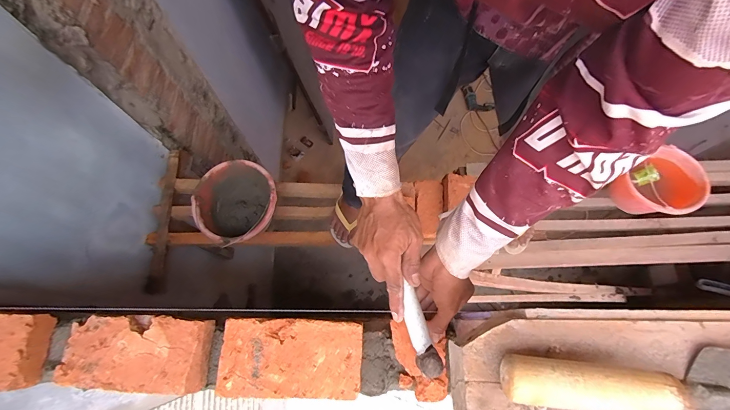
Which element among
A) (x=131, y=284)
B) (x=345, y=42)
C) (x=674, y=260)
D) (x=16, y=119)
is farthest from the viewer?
(x=674, y=260)

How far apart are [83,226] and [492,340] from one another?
1.004 meters

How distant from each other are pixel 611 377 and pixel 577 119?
8.00 inches

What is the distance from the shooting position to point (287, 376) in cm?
44.6

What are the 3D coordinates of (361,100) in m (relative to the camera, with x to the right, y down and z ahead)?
(-0.004, -0.116, 0.362)

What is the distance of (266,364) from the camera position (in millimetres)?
450

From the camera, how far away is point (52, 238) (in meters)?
0.767

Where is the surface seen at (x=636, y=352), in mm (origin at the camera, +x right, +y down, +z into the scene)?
(229, 124, 276)

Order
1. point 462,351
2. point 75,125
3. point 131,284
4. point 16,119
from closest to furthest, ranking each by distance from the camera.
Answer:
point 462,351 → point 16,119 → point 75,125 → point 131,284

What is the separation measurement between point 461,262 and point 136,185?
1046 mm

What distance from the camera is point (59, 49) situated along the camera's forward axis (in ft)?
2.530

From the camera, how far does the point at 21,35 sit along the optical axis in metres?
0.685

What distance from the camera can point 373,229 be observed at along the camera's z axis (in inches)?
15.80

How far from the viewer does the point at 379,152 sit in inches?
15.24

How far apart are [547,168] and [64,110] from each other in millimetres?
1052

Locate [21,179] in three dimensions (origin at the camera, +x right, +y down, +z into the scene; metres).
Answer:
(-0.757, -0.056, 0.721)

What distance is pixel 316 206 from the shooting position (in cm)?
116.2

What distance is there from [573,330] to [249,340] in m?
0.397

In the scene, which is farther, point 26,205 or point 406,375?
point 26,205

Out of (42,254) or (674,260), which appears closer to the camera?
(42,254)

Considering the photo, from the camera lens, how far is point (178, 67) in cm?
130.3

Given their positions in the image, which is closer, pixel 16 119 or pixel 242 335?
pixel 242 335

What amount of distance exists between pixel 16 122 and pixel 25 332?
1.669ft
